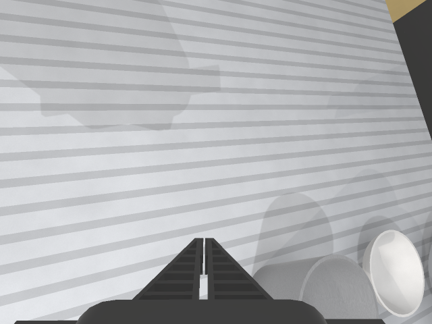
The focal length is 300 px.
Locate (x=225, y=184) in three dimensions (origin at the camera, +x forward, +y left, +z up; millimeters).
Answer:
(342, -11, -26)

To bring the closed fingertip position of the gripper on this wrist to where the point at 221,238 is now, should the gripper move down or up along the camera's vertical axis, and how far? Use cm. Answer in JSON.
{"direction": "down", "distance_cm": 3.8}

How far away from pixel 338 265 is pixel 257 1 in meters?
0.378

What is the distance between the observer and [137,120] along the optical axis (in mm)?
315

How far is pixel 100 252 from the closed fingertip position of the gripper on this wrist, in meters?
0.153

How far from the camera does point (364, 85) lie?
0.508m

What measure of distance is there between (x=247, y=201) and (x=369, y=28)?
1.451 ft

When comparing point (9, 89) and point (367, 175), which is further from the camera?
point (367, 175)

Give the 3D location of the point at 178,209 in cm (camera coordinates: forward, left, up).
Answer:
(31.1, 3.9, -4.9)

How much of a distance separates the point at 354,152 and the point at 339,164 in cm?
4.4

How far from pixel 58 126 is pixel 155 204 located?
0.117 m

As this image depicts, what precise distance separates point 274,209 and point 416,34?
106.09 inches

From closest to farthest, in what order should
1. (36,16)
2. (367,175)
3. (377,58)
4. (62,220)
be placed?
(62,220)
(36,16)
(367,175)
(377,58)

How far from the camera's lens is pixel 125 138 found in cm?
30.5

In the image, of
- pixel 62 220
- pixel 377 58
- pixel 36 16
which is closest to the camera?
pixel 62 220

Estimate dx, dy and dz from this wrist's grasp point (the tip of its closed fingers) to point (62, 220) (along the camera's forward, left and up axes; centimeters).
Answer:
(10.4, 12.9, -0.6)

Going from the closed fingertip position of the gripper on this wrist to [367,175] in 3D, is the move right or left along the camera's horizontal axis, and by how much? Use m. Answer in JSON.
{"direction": "right", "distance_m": 0.239}

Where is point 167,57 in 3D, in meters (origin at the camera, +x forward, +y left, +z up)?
(0.350, 0.057, 0.124)

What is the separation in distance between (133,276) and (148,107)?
174 millimetres

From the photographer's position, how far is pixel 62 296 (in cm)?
24.8

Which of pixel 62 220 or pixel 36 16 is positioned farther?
pixel 36 16

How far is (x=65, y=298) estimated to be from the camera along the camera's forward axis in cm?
24.9

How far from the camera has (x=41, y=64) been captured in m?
0.286

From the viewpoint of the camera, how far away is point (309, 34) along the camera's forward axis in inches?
18.79

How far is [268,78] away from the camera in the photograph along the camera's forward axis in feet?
1.355

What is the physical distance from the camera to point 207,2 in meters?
0.398

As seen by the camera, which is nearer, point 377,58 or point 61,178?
point 61,178
